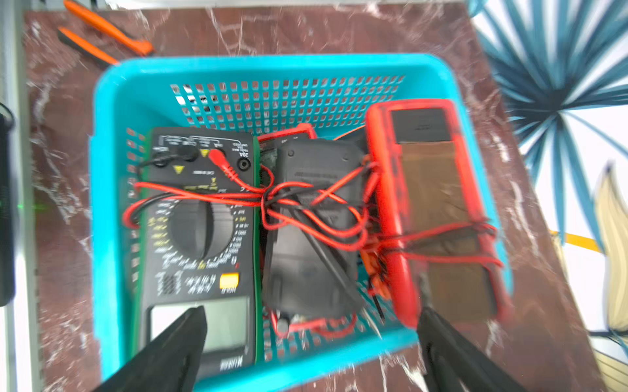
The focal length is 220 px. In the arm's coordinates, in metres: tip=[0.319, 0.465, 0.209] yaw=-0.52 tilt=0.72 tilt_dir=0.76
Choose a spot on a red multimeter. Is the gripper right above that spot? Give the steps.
Red multimeter: at (428, 193)
Where the gripper would land: (289, 292)
Offset right in the picture ≈ 0.117 m
Offset up in the picture ≈ 0.070 m
Picture right, in the arm's axes = (cos(yaw), sin(yaw)) = (cos(-0.52), sin(-0.52)) = (0.868, -0.497)
Picture up, in the arm's axes = (-sin(yaw), cos(yaw)) = (0.497, 0.868)
Move = offset right × picture right + offset up × picture up = 0.117 × (0.868, -0.497) + 0.070 × (0.497, 0.868) = (0.136, 0.003) m
New position = tip + move = (0.319, 0.465) + (0.136, 0.003) = (0.455, 0.468) m
Distance to move = √(0.136² + 0.003²) = 0.136 m
Lined up (within 0.02 m)? 0.136 ≥ 0.02, so no
